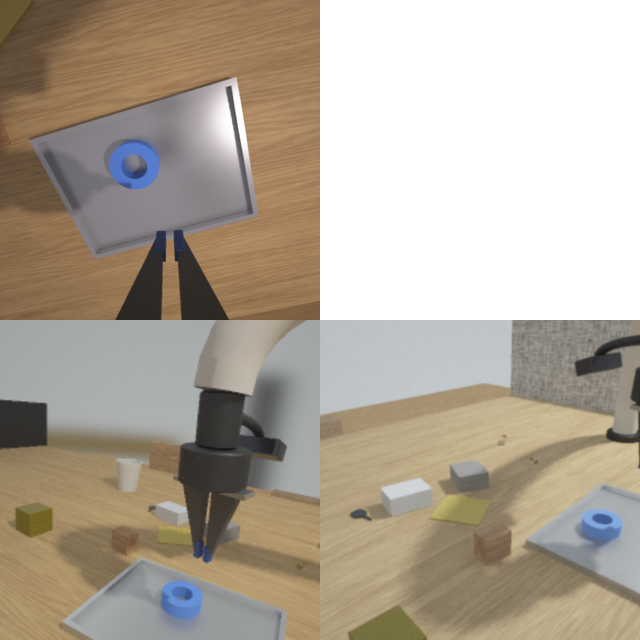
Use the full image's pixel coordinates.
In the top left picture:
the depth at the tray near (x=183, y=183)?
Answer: ~0.247 meters
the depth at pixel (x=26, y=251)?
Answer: ~0.295 meters
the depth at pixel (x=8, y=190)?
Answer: ~0.262 meters
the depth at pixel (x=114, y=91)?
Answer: ~0.217 meters
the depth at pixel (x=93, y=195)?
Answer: ~0.257 meters
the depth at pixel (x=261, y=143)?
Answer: ~0.229 meters
